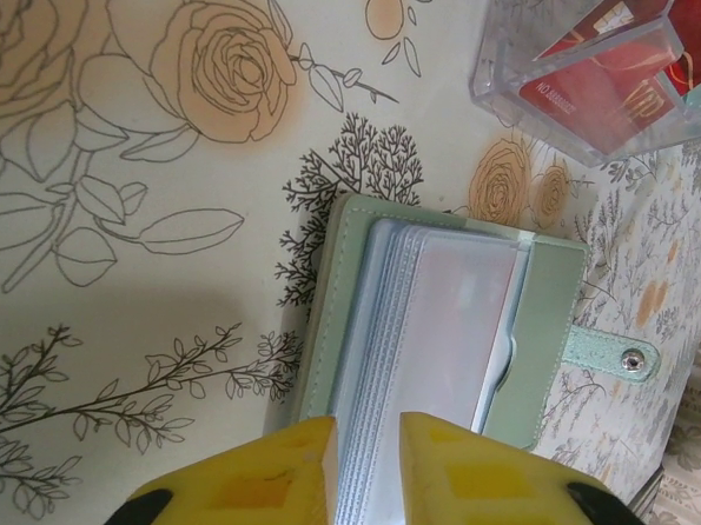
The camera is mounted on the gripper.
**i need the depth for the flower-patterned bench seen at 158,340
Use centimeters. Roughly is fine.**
Looks like 9 centimeters.

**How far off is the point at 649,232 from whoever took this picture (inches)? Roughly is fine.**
Roughly 12 inches from the viewpoint.

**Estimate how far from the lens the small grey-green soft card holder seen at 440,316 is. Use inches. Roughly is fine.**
About 5 inches from the camera.

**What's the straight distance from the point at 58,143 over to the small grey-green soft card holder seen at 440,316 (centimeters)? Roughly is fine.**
~10 centimeters

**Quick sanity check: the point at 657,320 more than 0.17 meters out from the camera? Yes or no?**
Yes

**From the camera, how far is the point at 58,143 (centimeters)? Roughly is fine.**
7 centimeters from the camera.

